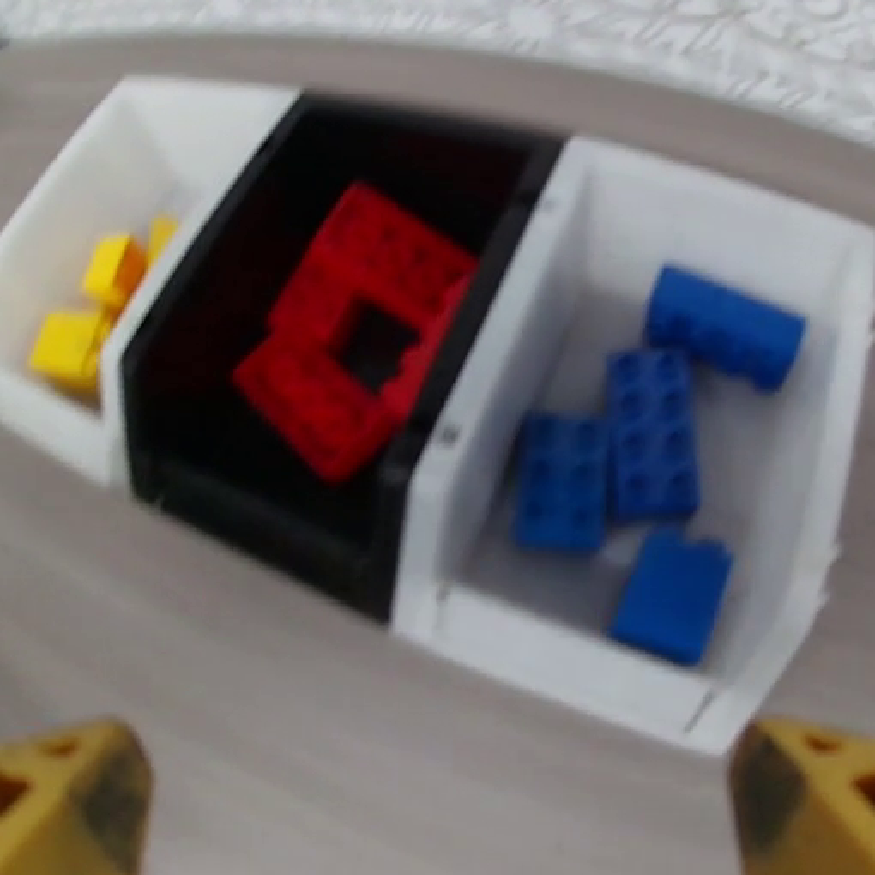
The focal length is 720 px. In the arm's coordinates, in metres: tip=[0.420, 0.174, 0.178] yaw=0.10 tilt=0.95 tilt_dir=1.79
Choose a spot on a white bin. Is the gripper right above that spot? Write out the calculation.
White bin: pixel (517, 615)
Going straight down, the gripper lands at: (530, 754)
Offset right in the picture ≈ 0.001 m
Offset up in the picture ≈ 0.045 m
Picture right, in the arm's axes = (cos(yaw), sin(yaw)) = (cos(0.10), sin(0.10)) = (0.995, 0.100)
Picture up, in the arm's axes = (-sin(yaw), cos(yaw)) = (-0.100, 0.995)
Move = offset right · picture right + offset up · picture up = 0.001 · (0.995, 0.100) + 0.045 · (-0.100, 0.995) = (-0.004, 0.045) m
Target = tip + move = (0.420, 0.174) + (-0.004, 0.045) = (0.416, 0.219) m
Length of the move = √((-0.004)² + 0.045²) = 0.045 m
Lined up (within 0.02 m)? 0.045 ≥ 0.02, so no
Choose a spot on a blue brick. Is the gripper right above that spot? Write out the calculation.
Blue brick: pixel (675, 592)
Going straight down, the gripper lands at: (530, 754)
Offset right in the picture ≈ 0.051 m
Offset up in the picture ≈ 0.050 m
Picture right, in the arm's axes = (cos(yaw), sin(yaw)) = (cos(0.10), sin(0.10)) = (0.995, 0.100)
Picture up, in the arm's axes = (-sin(yaw), cos(yaw)) = (-0.100, 0.995)
Move = offset right · picture right + offset up · picture up = 0.051 · (0.995, 0.100) + 0.050 · (-0.100, 0.995) = (0.046, 0.055) m
Target = tip + move = (0.420, 0.174) + (0.046, 0.055) = (0.466, 0.229) m
Length of the move = √(0.046² + 0.055²) = 0.072 m
Lined up (within 0.02 m)? 0.072 ≥ 0.02, so no
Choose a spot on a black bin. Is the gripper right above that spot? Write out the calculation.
Black bin: pixel (273, 201)
Going straight down, the gripper lands at: (530, 754)
Offset right in the picture ≈ -0.088 m
Offset up in the picture ≈ 0.208 m
Picture right, in the arm's axes = (cos(yaw), sin(yaw)) = (cos(0.10), sin(0.10)) = (0.995, 0.100)
Picture up, in the arm's axes = (-sin(yaw), cos(yaw)) = (-0.100, 0.995)
Move = offset right · picture right + offset up · picture up = -0.088 · (0.995, 0.100) + 0.208 · (-0.100, 0.995) = (-0.108, 0.198) m
Target = tip + move = (0.420, 0.174) + (-0.108, 0.198) = (0.312, 0.372) m
Length of the move = √((-0.108)² + 0.198²) = 0.226 m
Lined up (within 0.02 m)? 0.226 ≥ 0.02, so no
